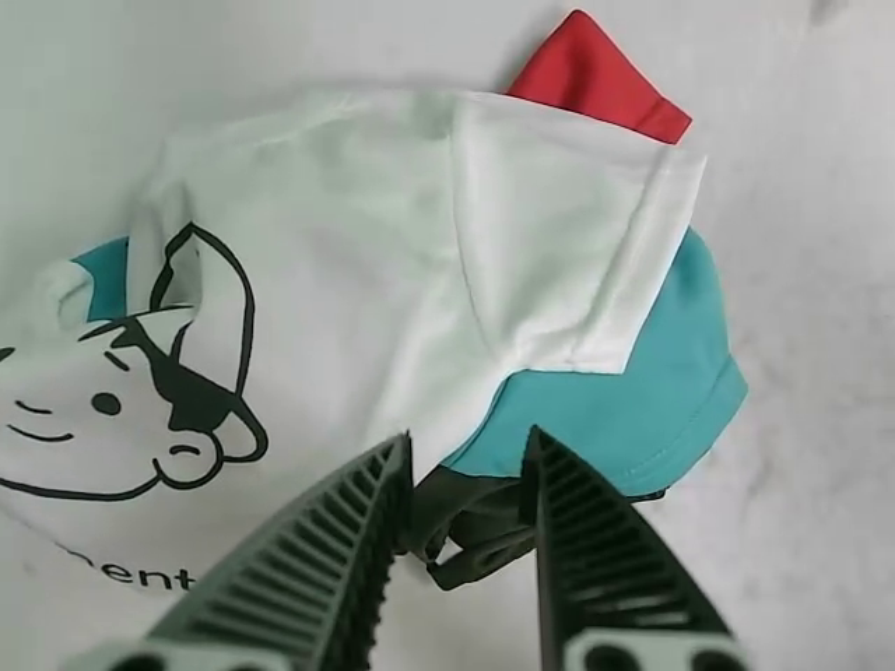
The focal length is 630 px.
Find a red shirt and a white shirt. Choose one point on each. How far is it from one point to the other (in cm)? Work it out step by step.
Red shirt: at (596, 69), depth ≈ 26.3 cm
White shirt: at (350, 253), depth ≈ 21.1 cm
Gap in the image plane ≈ 12.5 cm
Depth gap = 26.3 - 21.1 = 5.2 cm
Straight-line distance = √(gap in the image plane² + depth gap²) = √(12.5² + 5.2²) = 13.5 cm
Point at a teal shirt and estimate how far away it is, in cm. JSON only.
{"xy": [629, 406], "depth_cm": 21.3}
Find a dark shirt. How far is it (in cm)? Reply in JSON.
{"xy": [469, 538], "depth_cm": 25.8}
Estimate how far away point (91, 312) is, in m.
0.30
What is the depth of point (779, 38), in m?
0.27
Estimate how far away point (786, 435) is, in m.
0.27
